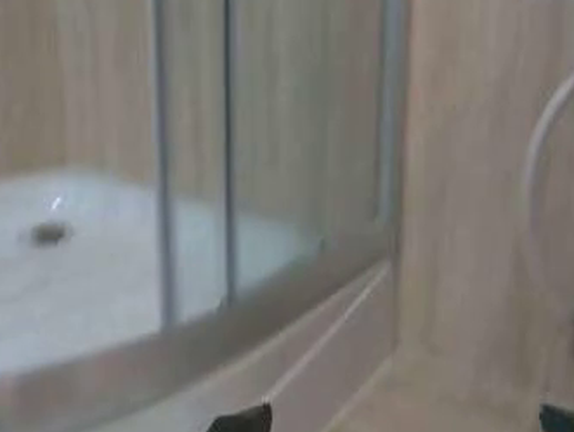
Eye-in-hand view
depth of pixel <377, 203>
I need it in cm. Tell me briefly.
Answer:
The camera is separated from pixel <377, 203> by 94.4 centimeters.
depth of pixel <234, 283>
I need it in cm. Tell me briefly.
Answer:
The camera is separated from pixel <234, 283> by 68.7 centimeters.
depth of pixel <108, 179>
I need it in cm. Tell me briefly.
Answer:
The camera is separated from pixel <108, 179> by 133.6 centimeters.
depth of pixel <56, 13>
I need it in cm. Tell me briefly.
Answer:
The camera is separated from pixel <56, 13> by 135.5 centimeters.
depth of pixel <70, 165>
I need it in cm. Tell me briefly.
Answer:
The camera is separated from pixel <70, 165> by 139.5 centimeters.
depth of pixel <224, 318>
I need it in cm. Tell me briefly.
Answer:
The camera is separated from pixel <224, 318> by 68.0 centimeters.
